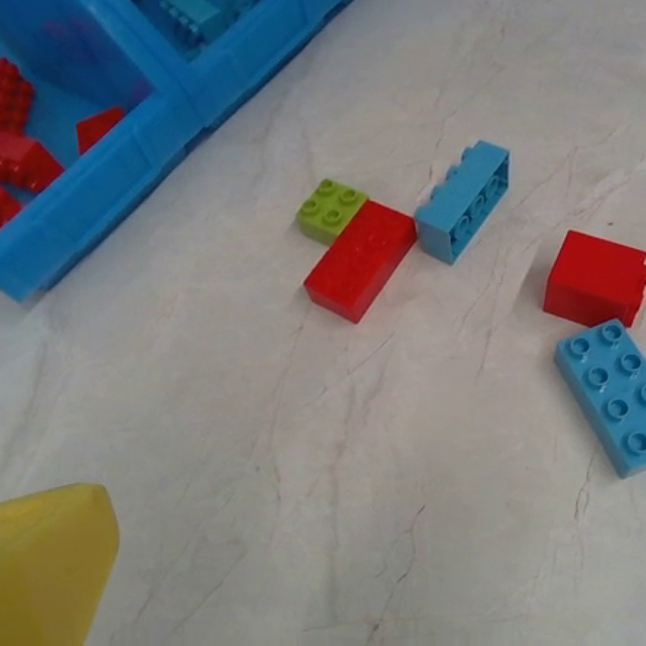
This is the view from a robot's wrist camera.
Left or right: which way does the red brick at pixel (359, 260) travel to reach the flat light blue eight-stud brick at pixel (623, 397) in this shot?

right

With a reach of 40 centimetres from the fingertips, would the gripper be unable to touch the chunkier red block at pixel (597, 277) without moving the arm?

no

To get to the flat light blue eight-stud brick at pixel (623, 397), does the red brick at pixel (359, 260) need to travel up or down in the frame?

down

